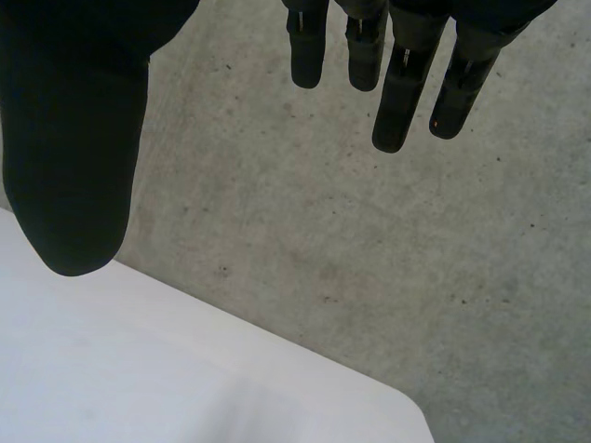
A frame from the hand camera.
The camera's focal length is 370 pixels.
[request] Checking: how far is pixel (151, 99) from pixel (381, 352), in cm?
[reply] 64.6 centimeters
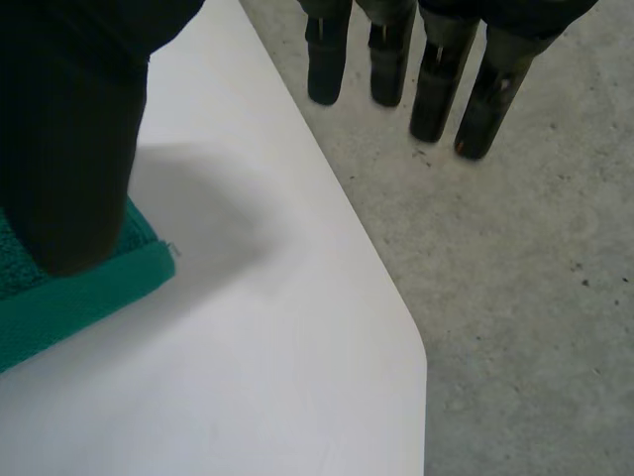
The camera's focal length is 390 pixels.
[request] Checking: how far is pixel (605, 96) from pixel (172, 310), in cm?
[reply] 48.3 centimeters
